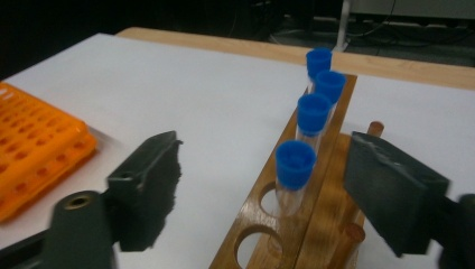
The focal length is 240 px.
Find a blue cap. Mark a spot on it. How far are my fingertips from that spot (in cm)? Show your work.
Where the fingertips would meet: pixel (256, 148), depth: about 11.2 cm
Blue cap: pixel (296, 157), depth: about 10.3 cm
Ahead = object depth - fingertip depth = 10.3 - 11.2 = -0.9 cm
Right of the fingertips: about 1.6 cm
Down from the fingertips: about 0.3 cm
Straight-line distance = sqrt(ahead^2 + right^2 + down^2) = sqrt((-0.9)^2 + 1.6^2 + 0.3^2) = 1.9 cm
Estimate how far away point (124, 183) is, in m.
0.066
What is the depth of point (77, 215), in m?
0.059
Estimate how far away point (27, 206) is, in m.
0.257
